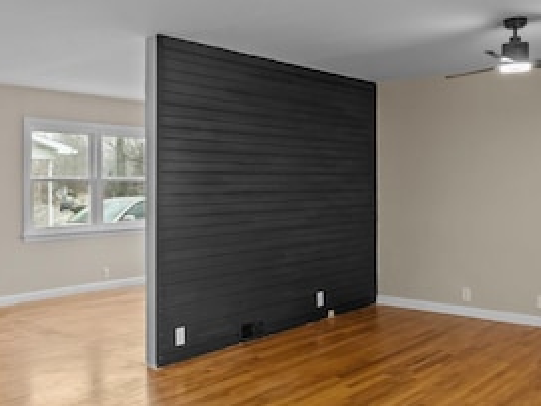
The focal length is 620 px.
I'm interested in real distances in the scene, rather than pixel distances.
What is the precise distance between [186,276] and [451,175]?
129 inches

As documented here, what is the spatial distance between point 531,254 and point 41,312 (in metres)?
5.12

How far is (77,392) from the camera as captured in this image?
13.4 feet

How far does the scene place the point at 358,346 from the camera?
5.35m

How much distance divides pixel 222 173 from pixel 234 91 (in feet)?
2.46

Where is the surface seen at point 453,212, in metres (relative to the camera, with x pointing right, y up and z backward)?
(1.93, -0.10, -6.72)

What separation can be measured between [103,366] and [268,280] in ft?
5.64

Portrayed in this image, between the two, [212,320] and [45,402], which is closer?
[45,402]

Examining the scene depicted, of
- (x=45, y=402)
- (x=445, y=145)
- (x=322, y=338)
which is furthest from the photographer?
(x=445, y=145)

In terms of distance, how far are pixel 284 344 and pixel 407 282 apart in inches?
86.5

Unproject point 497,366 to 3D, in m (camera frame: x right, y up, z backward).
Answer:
(1.71, -1.24, -4.79)

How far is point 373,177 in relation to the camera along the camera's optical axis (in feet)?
23.8

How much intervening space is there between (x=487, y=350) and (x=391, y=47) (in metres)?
2.65

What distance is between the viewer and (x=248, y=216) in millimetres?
5533

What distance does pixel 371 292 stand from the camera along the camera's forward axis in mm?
7167

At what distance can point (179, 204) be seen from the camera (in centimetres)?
485

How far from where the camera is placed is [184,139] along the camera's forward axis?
4.89m

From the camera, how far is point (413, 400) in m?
4.02

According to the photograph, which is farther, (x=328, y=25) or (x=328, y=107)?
(x=328, y=107)

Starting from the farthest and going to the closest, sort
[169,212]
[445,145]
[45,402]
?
[445,145] > [169,212] > [45,402]

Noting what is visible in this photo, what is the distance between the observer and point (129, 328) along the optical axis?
5.93 meters

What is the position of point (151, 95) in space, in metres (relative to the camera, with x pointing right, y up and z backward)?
(-0.92, 0.83, -4.74)

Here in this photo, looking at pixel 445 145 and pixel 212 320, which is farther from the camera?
pixel 445 145
